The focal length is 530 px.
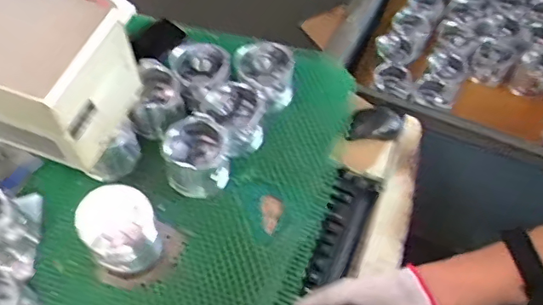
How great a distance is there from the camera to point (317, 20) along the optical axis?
2107 millimetres

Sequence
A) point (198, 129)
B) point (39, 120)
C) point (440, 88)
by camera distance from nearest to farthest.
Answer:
point (39, 120)
point (198, 129)
point (440, 88)

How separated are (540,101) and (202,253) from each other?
888 millimetres

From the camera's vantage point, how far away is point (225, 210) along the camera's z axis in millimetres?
776

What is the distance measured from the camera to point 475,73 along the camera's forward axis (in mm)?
1215

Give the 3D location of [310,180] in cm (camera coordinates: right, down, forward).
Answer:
(6.2, 4.4, 85.0)

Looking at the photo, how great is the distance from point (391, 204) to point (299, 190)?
150 millimetres

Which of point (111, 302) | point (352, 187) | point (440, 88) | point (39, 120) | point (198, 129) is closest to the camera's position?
point (39, 120)

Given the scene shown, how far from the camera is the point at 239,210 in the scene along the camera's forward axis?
776 millimetres

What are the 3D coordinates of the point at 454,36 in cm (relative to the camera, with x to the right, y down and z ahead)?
(43.4, -27.5, 125.7)

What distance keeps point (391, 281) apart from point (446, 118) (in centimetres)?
51.7

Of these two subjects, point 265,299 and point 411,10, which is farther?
point 411,10

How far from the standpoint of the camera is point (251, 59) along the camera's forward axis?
2.859 ft

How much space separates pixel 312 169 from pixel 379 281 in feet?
1.129

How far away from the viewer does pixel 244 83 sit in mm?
822

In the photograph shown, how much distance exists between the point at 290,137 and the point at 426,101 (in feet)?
1.501

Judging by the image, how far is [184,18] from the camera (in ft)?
8.422

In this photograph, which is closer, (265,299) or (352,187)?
(265,299)

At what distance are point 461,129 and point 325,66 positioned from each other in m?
0.273

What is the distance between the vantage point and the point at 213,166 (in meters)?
0.748

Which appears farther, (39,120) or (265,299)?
(265,299)

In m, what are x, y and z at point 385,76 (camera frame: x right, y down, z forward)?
(0.259, -0.172, 1.200)

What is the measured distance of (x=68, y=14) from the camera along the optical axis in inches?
16.39
